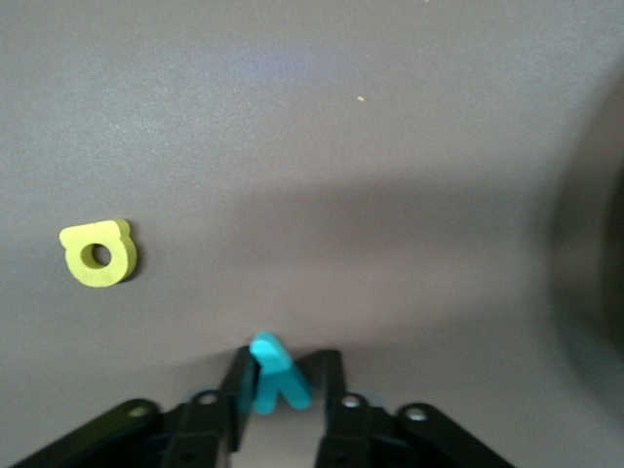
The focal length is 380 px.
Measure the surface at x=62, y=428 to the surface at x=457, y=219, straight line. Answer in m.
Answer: About 0.190 m apart.
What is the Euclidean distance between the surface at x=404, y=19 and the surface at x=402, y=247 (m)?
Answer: Approximately 0.082 m.
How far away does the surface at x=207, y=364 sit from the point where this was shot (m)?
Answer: About 0.157 m from the camera.
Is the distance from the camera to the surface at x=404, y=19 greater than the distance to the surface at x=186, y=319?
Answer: no
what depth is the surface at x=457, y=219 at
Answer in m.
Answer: Depth: 0.144 m.
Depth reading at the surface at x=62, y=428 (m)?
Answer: Roughly 0.164 m from the viewpoint.
